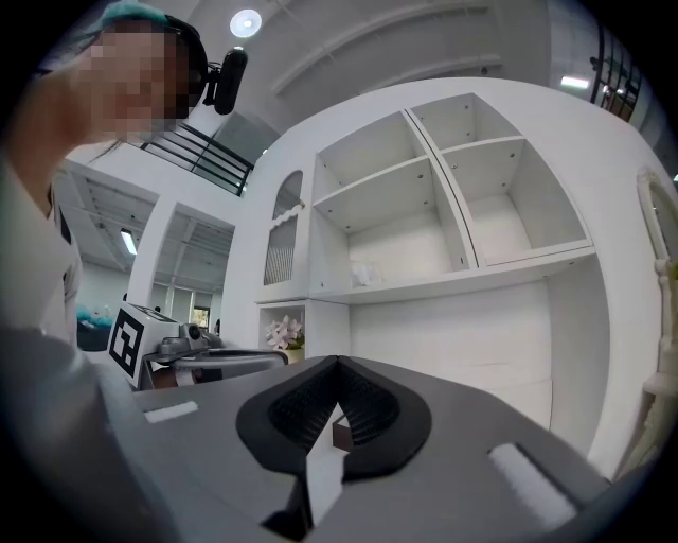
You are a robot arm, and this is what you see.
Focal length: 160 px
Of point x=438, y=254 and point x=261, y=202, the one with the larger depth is point x=261, y=202.
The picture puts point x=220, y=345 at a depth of 94 centimeters.
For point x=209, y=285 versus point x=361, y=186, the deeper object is point x=209, y=285.
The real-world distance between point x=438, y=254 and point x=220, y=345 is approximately 140 centimeters.
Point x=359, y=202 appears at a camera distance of 51 centimeters.
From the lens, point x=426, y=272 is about 50 centimeters away.
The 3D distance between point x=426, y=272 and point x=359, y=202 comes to 33 centimeters.
